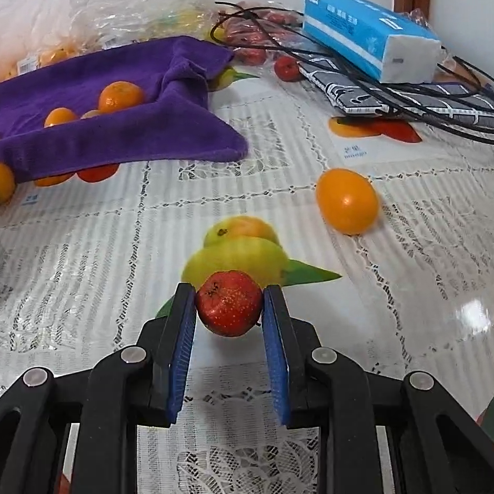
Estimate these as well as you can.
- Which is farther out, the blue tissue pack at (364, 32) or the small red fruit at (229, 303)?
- The blue tissue pack
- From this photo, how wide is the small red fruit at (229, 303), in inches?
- 0.9 in
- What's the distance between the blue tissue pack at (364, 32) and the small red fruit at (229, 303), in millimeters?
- 290 mm
